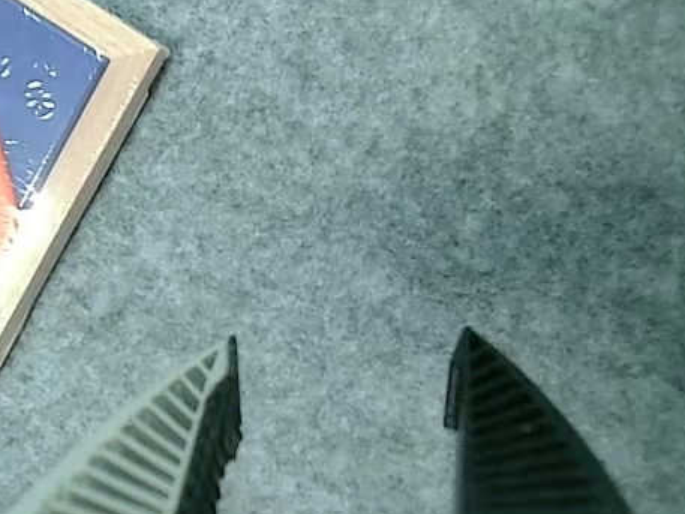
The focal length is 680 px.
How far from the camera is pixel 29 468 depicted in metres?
0.20

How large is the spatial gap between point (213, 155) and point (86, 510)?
4.53 inches

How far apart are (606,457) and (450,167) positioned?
0.09m

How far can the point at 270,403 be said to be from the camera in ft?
0.63

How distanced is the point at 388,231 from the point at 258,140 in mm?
43

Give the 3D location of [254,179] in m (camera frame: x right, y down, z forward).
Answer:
(-0.024, -0.021, 0.184)

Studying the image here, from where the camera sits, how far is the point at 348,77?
0.18 m

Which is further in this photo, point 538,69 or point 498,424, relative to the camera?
point 538,69

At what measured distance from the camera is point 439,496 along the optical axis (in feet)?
0.65

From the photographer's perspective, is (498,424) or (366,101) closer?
(498,424)

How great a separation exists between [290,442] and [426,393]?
4.2 cm

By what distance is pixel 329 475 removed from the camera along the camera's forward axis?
19.7 centimetres

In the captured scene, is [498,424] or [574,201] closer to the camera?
[498,424]

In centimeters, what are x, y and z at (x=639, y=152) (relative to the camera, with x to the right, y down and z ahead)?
(7.7, -2.7, 18.1)

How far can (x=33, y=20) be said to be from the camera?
172mm

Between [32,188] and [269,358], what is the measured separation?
3.12 inches

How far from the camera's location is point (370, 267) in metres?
0.19

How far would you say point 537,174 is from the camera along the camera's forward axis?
7.19 inches

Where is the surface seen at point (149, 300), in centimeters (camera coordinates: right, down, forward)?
(-5.5, 1.2, 18.9)

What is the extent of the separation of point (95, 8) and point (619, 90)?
0.14 metres

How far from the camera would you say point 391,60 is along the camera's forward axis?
0.18 m
